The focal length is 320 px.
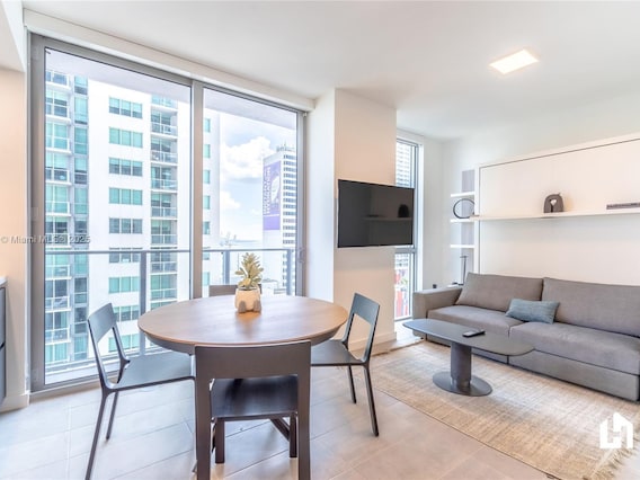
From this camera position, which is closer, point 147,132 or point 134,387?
point 134,387

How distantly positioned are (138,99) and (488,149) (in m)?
4.52

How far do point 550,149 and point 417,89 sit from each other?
1875mm

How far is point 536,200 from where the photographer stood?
3.92 meters

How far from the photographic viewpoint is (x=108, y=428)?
1918 mm

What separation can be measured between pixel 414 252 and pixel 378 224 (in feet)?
5.62

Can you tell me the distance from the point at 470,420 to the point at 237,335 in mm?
1781

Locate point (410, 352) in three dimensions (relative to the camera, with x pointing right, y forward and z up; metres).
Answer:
(0.99, 3.56, -1.24)

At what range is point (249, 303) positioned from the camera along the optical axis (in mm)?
2003

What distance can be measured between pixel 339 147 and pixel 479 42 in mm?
1481

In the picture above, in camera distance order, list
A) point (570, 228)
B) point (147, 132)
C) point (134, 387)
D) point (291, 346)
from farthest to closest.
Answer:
point (570, 228) → point (147, 132) → point (134, 387) → point (291, 346)

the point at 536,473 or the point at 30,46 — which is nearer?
the point at 536,473

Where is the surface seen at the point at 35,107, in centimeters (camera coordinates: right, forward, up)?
(-216, 232, 100)

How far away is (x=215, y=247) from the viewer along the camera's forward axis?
3.41 metres

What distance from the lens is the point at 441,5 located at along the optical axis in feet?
7.05

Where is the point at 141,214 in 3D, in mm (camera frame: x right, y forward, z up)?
(-1723, 2995, 243)

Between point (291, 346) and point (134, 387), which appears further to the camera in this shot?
point (134, 387)

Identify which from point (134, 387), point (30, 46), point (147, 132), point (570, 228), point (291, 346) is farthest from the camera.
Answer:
point (570, 228)

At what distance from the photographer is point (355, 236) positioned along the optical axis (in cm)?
344

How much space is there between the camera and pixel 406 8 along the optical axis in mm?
2179

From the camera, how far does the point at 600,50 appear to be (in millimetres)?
2676

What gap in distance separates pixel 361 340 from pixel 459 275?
2255 mm

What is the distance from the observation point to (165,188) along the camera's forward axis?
10.0 ft
